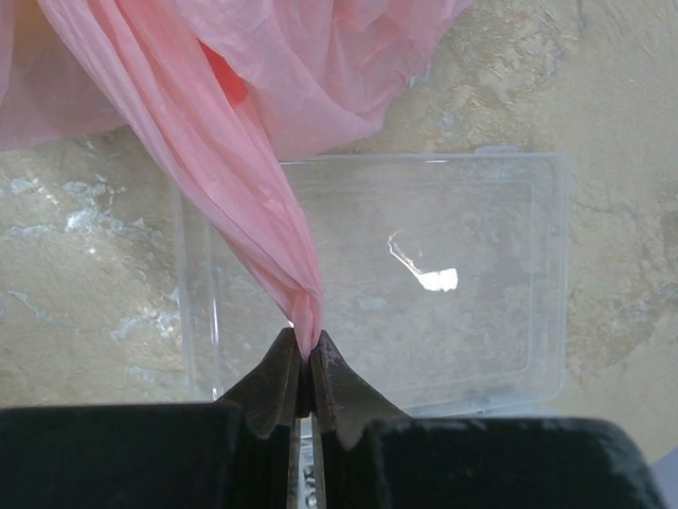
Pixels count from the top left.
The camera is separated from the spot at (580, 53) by 246 mm.
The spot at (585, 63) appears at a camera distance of 249 mm.
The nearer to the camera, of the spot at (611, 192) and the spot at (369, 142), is the spot at (369, 142).
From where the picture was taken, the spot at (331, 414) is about 77 mm away.
